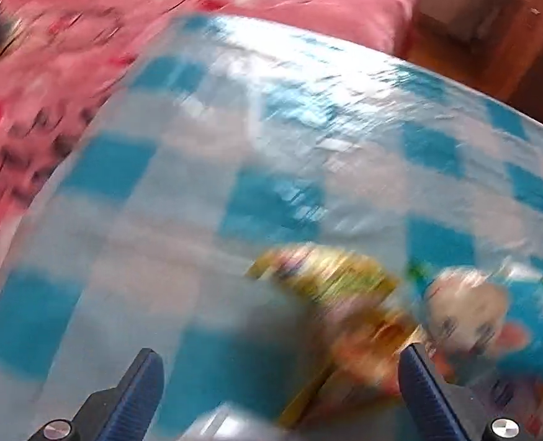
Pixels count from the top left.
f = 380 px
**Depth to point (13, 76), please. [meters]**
About 0.430 meters

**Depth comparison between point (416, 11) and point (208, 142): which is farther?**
Point (416, 11)

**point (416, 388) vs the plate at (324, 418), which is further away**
I can't tell, because I don't see any plate.

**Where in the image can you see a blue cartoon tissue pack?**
(504, 332)

